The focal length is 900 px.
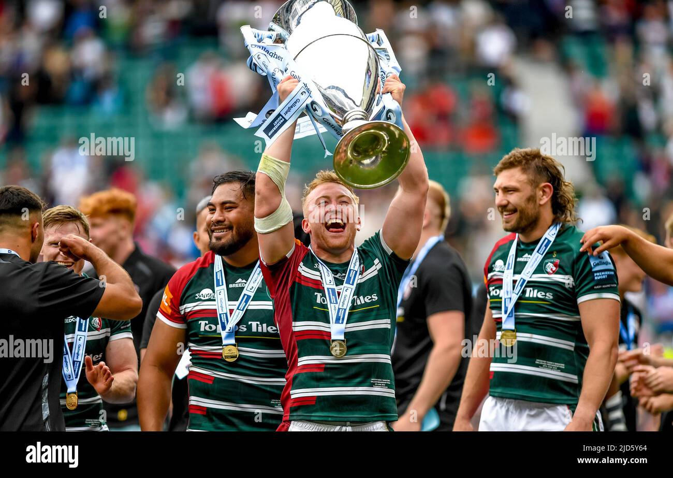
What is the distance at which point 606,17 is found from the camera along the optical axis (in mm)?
17281

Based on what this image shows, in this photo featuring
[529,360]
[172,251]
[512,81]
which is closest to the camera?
[529,360]

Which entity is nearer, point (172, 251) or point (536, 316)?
point (536, 316)

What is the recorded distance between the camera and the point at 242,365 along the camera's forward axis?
4.36m

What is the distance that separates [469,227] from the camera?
12781 millimetres

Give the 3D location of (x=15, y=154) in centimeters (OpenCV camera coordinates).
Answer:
(-525, -138, 1469)

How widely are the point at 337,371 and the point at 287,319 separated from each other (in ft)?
1.08

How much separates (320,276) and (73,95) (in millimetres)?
12930

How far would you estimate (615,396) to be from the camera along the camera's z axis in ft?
19.6

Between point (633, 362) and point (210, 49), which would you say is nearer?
point (633, 362)

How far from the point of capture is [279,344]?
4.38m

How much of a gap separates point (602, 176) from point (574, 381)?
35.5 ft

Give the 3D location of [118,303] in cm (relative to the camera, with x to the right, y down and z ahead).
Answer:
(-96, 28, 396)

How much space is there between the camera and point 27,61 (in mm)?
16531

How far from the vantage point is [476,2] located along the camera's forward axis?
671 inches

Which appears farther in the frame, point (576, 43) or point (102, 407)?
point (576, 43)

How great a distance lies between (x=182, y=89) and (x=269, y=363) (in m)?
11.9

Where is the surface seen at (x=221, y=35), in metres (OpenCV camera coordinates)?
(-2.13, -3.76, 16.61)

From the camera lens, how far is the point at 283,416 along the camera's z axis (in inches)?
160

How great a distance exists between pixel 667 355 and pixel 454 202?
16.9 ft

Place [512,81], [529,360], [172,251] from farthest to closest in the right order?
[512,81], [172,251], [529,360]

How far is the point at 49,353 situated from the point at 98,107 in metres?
12.5

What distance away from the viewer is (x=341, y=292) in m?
3.95
